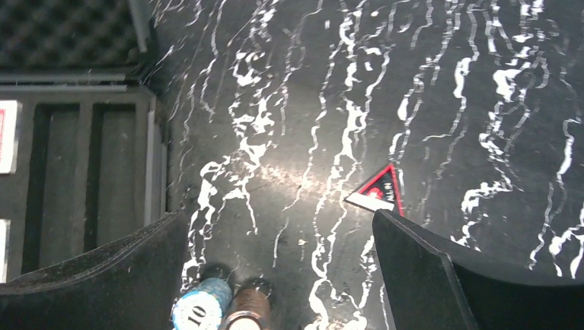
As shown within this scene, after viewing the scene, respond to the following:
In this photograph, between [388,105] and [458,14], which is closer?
[388,105]

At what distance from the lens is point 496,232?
1.193ft

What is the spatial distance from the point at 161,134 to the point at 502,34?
0.413 meters

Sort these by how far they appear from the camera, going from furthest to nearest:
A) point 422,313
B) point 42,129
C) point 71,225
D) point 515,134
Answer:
point 515,134 → point 42,129 → point 71,225 → point 422,313

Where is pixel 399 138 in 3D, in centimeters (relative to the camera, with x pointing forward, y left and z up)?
(37.4, -12.0, 3.0)

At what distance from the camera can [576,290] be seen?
4.6cm

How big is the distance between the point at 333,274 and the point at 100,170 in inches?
10.10

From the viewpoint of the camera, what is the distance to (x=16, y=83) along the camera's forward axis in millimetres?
302

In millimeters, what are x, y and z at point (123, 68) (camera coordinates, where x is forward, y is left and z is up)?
(314, 162, 93)

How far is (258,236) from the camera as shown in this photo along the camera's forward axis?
0.345 m

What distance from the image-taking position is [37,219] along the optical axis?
11.67 inches

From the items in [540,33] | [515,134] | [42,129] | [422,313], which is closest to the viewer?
[422,313]

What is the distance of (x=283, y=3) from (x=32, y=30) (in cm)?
25.6

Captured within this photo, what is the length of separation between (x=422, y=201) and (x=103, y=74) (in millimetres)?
349

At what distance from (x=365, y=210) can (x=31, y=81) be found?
1.154 ft

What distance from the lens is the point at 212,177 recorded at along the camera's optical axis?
0.351 m

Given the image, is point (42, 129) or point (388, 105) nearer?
point (42, 129)

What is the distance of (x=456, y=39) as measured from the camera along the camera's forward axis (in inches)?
15.71

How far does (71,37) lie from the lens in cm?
30.7

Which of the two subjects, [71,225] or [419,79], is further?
[419,79]

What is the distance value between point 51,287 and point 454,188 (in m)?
0.382

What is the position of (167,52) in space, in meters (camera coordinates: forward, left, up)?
(0.371, 0.140, 0.127)

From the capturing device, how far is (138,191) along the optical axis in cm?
29.4
